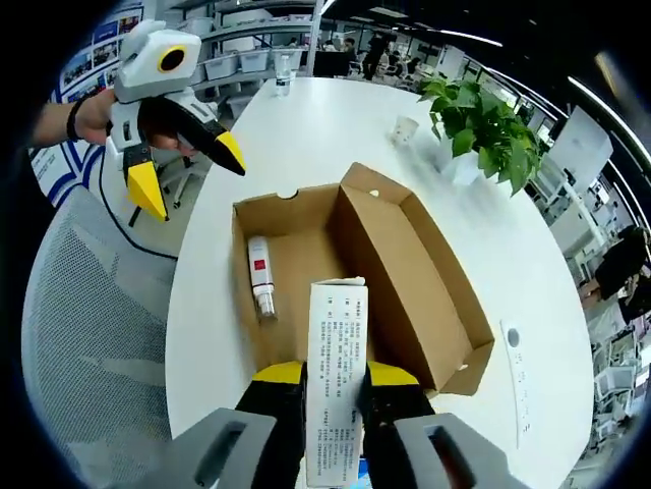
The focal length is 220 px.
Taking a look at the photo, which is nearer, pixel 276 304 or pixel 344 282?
pixel 344 282

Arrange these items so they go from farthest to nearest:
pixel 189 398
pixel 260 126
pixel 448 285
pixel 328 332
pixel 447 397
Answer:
pixel 260 126 → pixel 448 285 → pixel 447 397 → pixel 189 398 → pixel 328 332

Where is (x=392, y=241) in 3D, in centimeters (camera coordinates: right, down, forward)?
(7.7, -2.6, 28.3)

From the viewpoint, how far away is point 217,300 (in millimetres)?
275

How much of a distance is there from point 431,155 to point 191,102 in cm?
67.3

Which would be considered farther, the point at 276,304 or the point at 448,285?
the point at 448,285

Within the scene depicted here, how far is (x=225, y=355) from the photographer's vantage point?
0.239 meters

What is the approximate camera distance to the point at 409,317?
209 millimetres

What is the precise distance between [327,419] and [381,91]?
151.4cm

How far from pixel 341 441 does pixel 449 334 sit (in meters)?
0.217

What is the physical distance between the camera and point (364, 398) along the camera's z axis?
8.5cm

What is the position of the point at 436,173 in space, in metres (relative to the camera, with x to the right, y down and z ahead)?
(0.290, -0.251, 0.530)

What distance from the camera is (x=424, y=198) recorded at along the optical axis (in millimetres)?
456

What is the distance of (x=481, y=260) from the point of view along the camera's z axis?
38.7cm

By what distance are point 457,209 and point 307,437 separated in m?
0.537

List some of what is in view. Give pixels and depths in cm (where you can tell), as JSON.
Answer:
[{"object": "plant", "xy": [483, 132], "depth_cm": 33.8}, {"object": "red label", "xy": [259, 264], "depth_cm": 27.9}, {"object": "mesh chair", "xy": [91, 336]}, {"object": "carton", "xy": [337, 367], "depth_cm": 9.0}, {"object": "box", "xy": [406, 265], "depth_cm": 26.8}, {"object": "white cup", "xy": [404, 130], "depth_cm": 54.6}]

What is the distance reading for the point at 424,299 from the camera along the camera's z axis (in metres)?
0.250

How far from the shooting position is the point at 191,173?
134.1 cm
